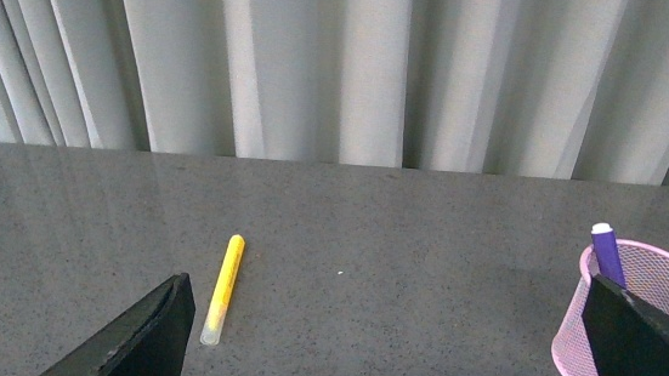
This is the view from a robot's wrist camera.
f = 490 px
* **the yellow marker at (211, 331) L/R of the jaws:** Left
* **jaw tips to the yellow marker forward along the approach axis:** 0.213 m
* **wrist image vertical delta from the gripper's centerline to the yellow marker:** Down by 0.231 m
